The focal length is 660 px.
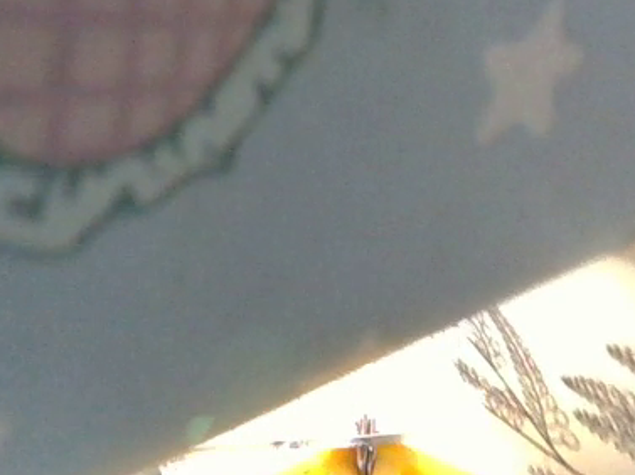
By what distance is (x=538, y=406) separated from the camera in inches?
2.70

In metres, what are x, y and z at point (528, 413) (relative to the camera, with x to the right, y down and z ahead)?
(0.023, 0.019, 0.071)

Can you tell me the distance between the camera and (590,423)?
0.063m

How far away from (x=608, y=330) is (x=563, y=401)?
0.038 feet

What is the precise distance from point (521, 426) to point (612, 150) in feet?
0.128

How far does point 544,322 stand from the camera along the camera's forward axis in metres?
0.064

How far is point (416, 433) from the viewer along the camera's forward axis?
3.67 inches

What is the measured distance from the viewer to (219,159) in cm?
4.0

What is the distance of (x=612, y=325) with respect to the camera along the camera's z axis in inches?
2.22

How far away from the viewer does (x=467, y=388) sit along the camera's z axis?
79 millimetres

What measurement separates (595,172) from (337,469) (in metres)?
0.052

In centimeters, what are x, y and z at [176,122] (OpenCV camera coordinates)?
(-0.8, -0.7, 3.8)

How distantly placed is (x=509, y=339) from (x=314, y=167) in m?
0.038

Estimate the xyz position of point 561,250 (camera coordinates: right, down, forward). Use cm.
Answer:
(1.9, 0.1, 4.9)

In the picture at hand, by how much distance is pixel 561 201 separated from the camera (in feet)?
0.153

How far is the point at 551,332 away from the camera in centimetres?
6.3

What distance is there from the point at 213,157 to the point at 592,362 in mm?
41
